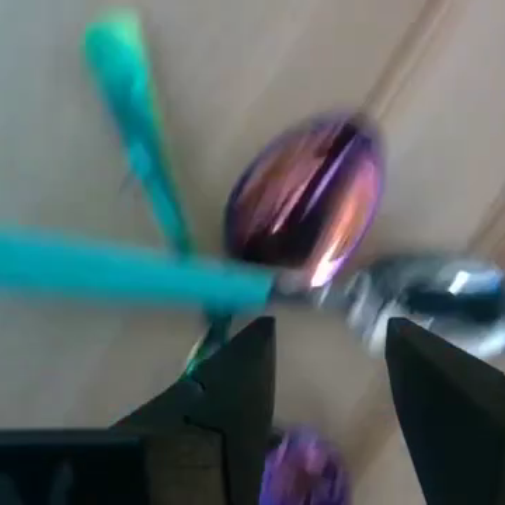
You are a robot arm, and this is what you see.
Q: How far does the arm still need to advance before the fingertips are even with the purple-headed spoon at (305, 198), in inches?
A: 1.7in
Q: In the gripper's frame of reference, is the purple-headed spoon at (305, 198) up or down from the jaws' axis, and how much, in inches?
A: 1.0in up
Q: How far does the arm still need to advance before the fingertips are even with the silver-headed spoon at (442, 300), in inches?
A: 1.7in
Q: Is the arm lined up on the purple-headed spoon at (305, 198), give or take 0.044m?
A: yes
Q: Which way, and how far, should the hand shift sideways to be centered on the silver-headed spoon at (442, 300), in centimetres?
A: 4.1cm to the right
